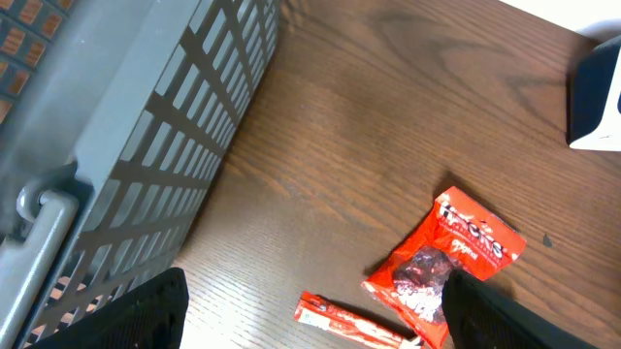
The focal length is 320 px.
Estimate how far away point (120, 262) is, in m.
0.19
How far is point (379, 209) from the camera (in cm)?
38.1
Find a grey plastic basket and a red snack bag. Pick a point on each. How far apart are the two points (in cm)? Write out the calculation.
Grey plastic basket: at (128, 110), depth ≈ 11.9 cm
Red snack bag: at (462, 238), depth ≈ 34.8 cm
Gap across the image ≈ 25.5 cm
Depth gap = 34.8 - 11.9 = 22.9 cm
Distance = √(gap across the image² + depth gap²) = √(25.5² + 22.9²) = 34.3 cm
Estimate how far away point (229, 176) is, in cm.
38.1
